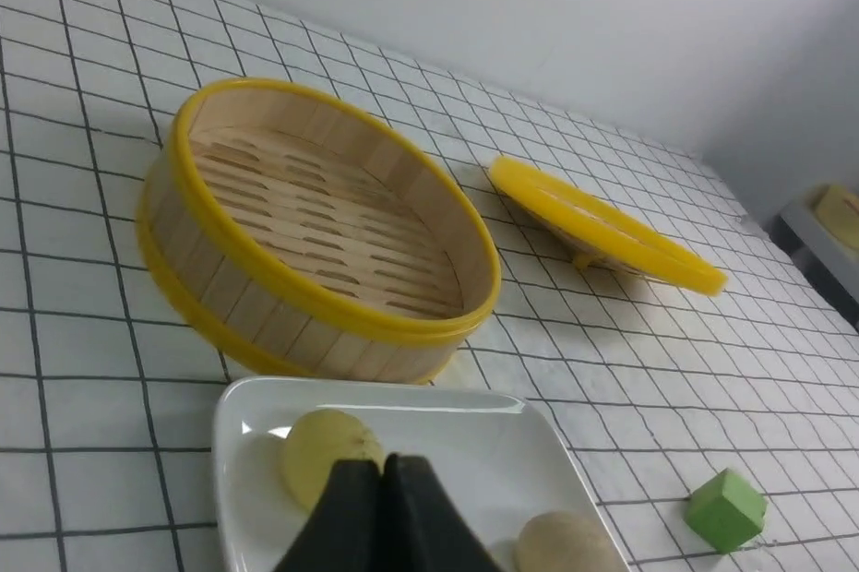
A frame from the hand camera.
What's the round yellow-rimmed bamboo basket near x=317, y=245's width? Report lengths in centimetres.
Roughly 20.0 centimetres.
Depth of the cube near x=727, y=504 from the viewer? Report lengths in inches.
21.6 inches or so.
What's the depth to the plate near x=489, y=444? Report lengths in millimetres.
About 502 millimetres.
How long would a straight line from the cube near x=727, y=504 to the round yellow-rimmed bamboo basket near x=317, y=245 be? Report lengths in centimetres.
Best guess: 31.6 centimetres.
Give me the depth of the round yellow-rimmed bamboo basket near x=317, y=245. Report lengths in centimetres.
It's roughly 52.2 centimetres from the lens.
